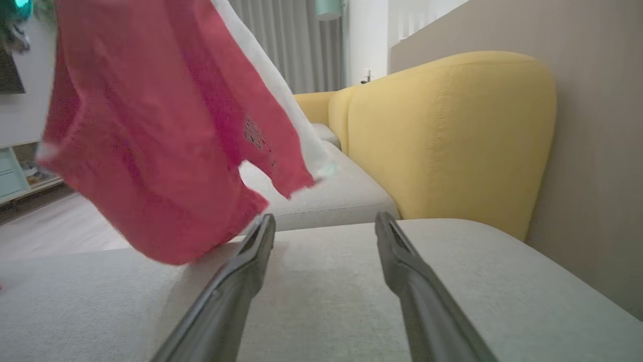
viewer distance to the point at column 339, row 317	259 millimeters
more distant: the point at column 319, row 16 or the point at column 580, row 29	The point at column 319, row 16
the point at column 307, row 23 z-depth	3122 millimeters
the point at column 327, row 27 vs the point at column 335, row 214 farther	The point at column 327, row 27
Euclidean the point at column 339, row 317–the point at column 327, row 27	3733 millimeters
depth at the point at column 342, row 177	806 millimeters
